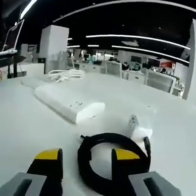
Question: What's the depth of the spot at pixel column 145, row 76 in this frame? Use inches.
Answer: 56.1 inches

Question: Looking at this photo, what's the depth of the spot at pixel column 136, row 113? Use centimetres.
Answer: 28.2 centimetres

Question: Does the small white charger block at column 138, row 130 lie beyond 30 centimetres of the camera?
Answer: No

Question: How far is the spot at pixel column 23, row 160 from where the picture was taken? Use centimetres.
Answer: 9.5 centimetres

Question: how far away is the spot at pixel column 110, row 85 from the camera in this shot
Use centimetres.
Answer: 59.2 centimetres

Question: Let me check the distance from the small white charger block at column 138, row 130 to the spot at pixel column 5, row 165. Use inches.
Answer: 7.7 inches

